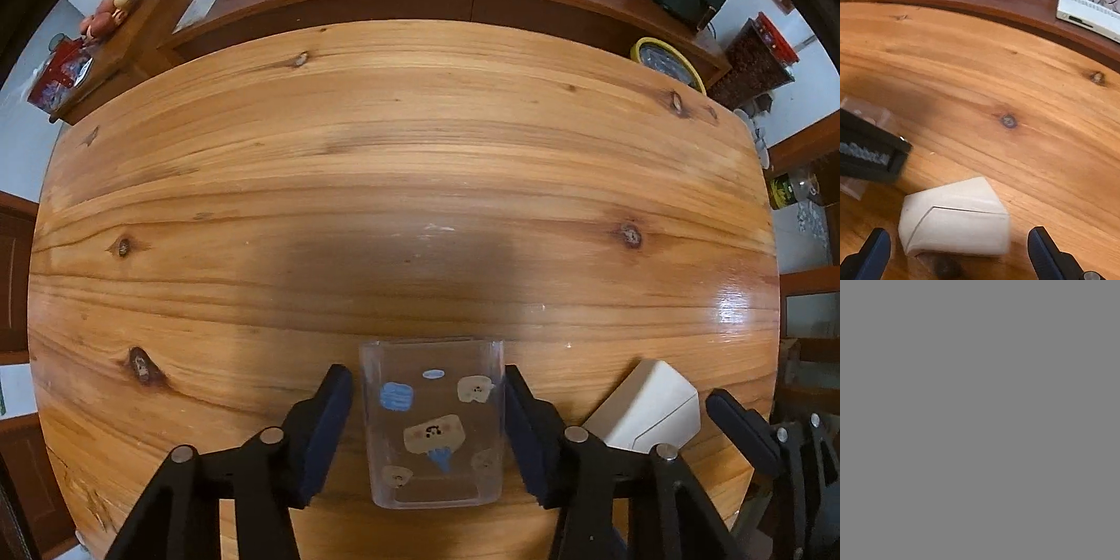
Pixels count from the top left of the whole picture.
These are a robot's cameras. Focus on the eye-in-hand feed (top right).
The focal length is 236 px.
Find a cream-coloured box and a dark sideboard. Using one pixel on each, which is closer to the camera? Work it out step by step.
Cream-coloured box: pixel (956, 216), depth ≈ 11.9 cm
Dark sideboard: pixel (1032, 10), depth ≈ 69.3 cm
Compare the depths: 11.9 < 69.3
Closer: cream-coloured box
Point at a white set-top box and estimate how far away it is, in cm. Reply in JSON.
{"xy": [1095, 19], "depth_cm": 62.2}
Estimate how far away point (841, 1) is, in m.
0.738
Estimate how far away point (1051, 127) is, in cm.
16.6
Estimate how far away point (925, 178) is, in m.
0.153
